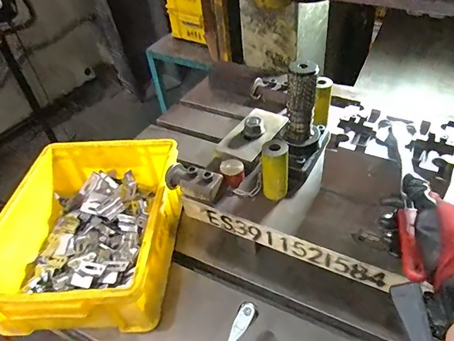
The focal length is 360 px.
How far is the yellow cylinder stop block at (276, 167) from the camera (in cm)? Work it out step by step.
Opposite edges: (274, 139), (273, 201)
True span ≈ 9.7 cm
Apparent span = √((274 - 273)² + (201 - 139)²) = 62 px
Distance = focal length × true span / apparent span = 360 × 9.7 / 62 = 56.3 cm
